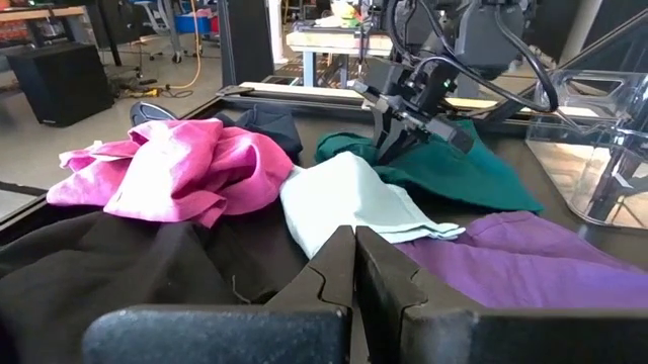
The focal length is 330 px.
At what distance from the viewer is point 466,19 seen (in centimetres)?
30.4

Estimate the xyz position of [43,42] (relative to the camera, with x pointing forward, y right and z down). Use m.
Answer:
(3.342, -2.915, -1.466)

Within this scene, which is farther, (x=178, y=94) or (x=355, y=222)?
(x=178, y=94)

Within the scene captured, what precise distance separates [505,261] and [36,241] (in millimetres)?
392

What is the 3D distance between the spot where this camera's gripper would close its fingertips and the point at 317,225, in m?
0.17

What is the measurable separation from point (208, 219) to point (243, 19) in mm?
3606

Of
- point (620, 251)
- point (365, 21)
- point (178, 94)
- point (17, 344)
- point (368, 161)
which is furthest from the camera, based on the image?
point (178, 94)

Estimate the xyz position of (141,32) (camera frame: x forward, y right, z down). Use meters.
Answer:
(4.833, -2.755, -2.270)

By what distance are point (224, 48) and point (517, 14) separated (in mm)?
3623

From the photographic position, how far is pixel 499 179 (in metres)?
0.40

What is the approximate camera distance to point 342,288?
0.07 metres

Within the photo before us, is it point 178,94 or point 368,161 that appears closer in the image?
point 368,161

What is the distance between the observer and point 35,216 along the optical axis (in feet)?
1.12

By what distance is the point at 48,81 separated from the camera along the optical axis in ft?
9.24

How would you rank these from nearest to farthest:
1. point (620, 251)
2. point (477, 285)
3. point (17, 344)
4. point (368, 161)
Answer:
point (17, 344), point (477, 285), point (620, 251), point (368, 161)

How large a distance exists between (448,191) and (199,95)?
3.73 meters

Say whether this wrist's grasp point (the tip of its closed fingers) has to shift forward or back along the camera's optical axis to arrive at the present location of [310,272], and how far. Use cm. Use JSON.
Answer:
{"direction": "back", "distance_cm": 3.8}

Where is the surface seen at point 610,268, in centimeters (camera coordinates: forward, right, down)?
(26.7, 23.3, 6.9)

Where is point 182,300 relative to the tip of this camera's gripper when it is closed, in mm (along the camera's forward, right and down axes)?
(102, -103, 56)

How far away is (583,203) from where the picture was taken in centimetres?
35.9

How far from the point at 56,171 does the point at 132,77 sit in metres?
2.24

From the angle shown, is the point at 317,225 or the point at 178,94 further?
the point at 178,94

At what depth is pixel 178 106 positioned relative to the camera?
336.2 cm

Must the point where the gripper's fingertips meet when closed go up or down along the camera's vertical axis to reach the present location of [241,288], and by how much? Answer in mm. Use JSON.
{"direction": "down", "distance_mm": 63}

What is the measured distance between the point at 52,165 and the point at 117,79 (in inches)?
79.17

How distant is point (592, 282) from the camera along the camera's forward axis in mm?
259

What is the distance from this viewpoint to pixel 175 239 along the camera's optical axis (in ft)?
0.84
